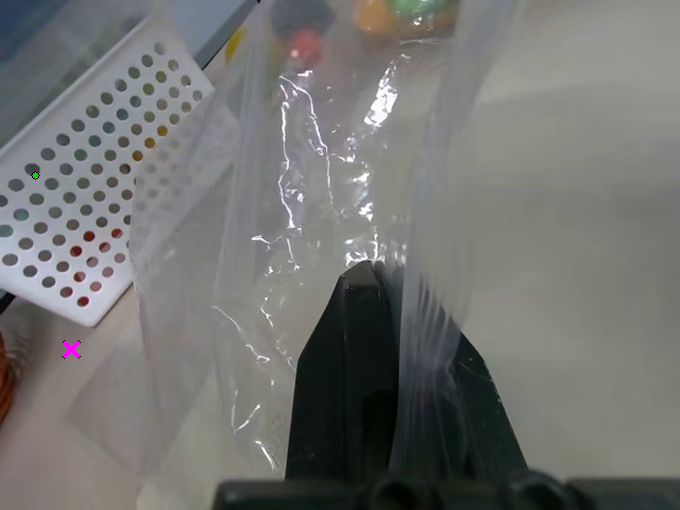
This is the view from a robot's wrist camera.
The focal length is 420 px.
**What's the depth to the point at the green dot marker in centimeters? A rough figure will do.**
31

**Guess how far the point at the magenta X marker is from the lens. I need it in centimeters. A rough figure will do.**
36

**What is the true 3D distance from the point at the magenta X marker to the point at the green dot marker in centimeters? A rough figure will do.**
15

